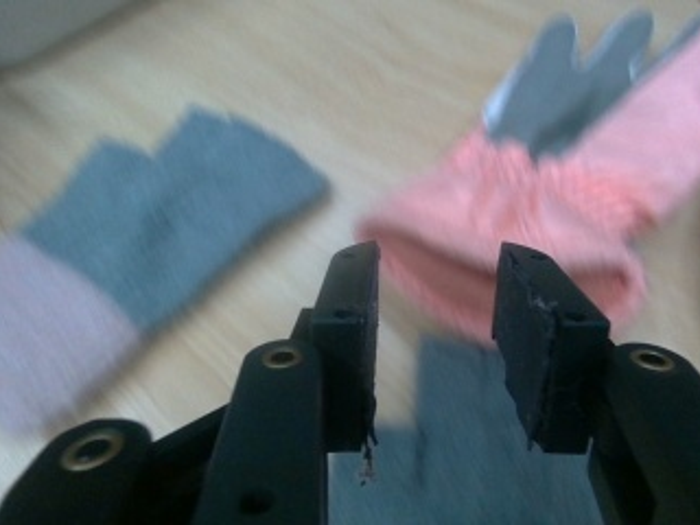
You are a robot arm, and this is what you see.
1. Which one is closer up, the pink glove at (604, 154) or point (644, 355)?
point (644, 355)
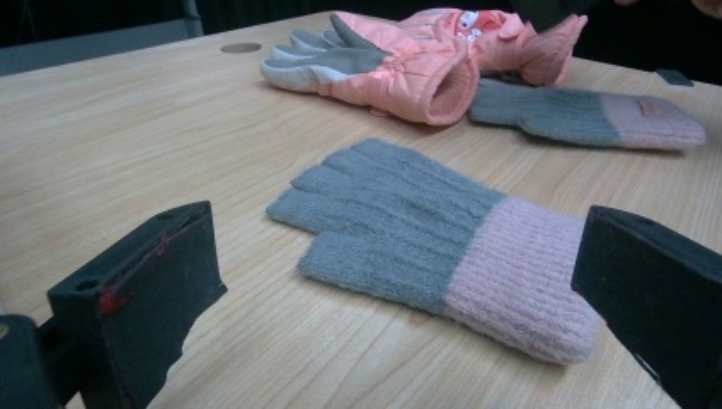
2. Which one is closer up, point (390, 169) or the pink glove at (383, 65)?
point (390, 169)
